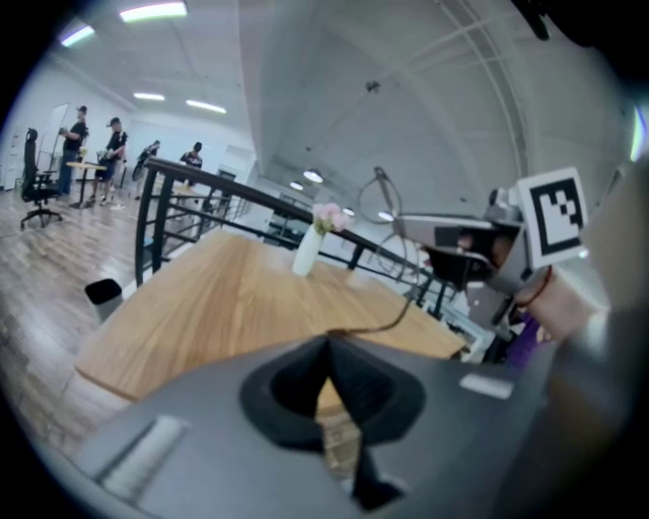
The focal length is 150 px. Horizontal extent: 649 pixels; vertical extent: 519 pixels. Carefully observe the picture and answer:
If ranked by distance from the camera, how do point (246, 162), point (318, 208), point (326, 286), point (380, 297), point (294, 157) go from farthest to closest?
point (294, 157) > point (246, 162) > point (380, 297) > point (326, 286) > point (318, 208)

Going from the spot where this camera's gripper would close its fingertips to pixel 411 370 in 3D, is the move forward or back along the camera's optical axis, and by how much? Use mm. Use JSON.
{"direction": "back", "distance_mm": 60}

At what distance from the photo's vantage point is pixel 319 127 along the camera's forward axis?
3.031 metres

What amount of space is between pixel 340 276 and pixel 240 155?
5.001 metres

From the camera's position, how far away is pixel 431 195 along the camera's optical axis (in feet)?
13.732

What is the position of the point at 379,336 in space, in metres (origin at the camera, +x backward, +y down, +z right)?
(-0.392, 0.216, 0.151)

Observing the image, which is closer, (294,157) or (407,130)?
(407,130)

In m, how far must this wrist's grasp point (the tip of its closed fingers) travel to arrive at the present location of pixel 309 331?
0.222

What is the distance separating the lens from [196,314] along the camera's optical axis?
0.673ft

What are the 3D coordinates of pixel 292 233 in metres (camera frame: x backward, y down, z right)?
(-6.924, -1.205, -1.544)

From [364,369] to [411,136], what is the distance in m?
4.007

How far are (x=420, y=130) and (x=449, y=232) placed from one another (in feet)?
12.256

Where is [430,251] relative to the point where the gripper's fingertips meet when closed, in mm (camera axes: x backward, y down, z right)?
(-42, -62, 109)

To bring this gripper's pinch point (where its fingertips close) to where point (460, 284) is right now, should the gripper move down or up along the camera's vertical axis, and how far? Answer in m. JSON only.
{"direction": "up", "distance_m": 0.026}

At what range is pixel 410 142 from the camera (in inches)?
104.30

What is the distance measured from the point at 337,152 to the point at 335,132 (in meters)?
0.805

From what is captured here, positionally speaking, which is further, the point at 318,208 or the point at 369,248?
the point at 369,248

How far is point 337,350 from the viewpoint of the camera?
0.298ft

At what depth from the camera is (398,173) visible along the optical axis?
3.962m

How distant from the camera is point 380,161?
12.211 ft

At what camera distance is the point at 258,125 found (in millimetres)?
1890

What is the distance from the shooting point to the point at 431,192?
405.4 centimetres

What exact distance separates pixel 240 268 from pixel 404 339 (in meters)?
0.554

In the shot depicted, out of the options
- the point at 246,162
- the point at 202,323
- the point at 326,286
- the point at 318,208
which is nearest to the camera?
the point at 202,323

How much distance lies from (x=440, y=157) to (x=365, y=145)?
1.836 meters

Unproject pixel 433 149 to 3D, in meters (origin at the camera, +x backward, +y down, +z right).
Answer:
(-2.522, -2.433, 2.367)
